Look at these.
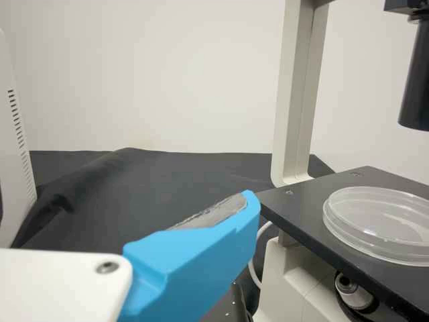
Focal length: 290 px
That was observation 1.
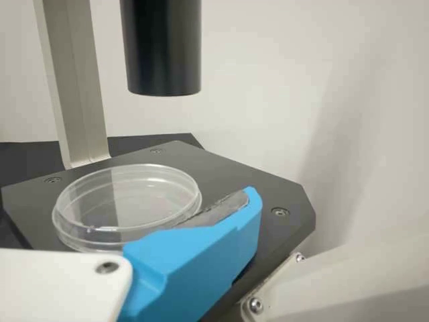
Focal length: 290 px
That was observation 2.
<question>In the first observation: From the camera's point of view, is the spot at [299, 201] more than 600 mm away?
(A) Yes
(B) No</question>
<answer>B</answer>
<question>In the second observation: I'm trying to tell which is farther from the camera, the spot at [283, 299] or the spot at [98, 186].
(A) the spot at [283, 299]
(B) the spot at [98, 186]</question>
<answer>B</answer>
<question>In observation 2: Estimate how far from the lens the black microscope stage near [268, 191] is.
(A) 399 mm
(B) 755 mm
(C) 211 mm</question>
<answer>C</answer>
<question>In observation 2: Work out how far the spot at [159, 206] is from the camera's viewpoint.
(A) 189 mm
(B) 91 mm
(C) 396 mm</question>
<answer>A</answer>
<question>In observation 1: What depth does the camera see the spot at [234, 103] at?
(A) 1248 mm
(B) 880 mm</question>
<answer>B</answer>
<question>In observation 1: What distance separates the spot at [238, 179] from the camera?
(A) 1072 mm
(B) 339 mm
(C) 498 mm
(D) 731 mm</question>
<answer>D</answer>
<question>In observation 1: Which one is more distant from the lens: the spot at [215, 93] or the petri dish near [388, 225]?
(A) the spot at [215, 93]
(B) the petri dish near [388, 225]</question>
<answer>A</answer>
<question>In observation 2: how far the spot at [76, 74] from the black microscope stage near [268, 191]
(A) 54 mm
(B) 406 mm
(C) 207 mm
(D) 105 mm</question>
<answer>C</answer>
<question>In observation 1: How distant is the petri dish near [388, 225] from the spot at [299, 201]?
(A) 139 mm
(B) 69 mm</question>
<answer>B</answer>
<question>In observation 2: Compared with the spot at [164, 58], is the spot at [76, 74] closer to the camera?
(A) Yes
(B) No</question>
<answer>B</answer>
